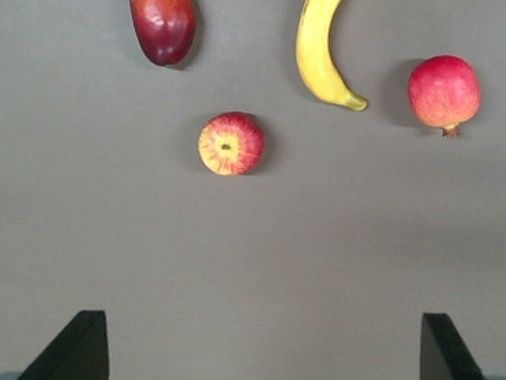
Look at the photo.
You're trying to reach the long yellow banana. Move left or right? right
How much approach distance remains between the fingertips and the long yellow banana? 43.1 cm along the approach axis.
Shift the hand to face the small red apple at (233,139): how much over and up or down? The move is 5.9 cm left and 2.6 cm up.
In the picture from the camera on the wrist, what's the up/down difference between the long yellow banana and the gripper's direction line? 9.8 cm up in the tool frame.
How far does the hand need to go straight ahead to be even with the small red apple at (233,139)? Looks like 41.0 cm.
